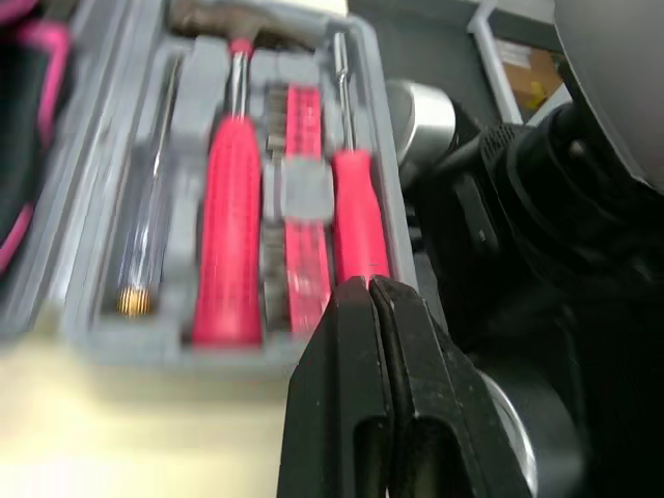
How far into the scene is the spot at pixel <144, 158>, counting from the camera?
15.7 cm
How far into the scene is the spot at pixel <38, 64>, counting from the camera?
15.2 cm
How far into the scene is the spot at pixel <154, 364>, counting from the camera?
12.1 cm
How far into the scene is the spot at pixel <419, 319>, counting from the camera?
7.1 cm
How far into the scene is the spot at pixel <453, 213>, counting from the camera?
26.8 cm
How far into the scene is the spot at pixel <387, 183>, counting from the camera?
17.3 cm
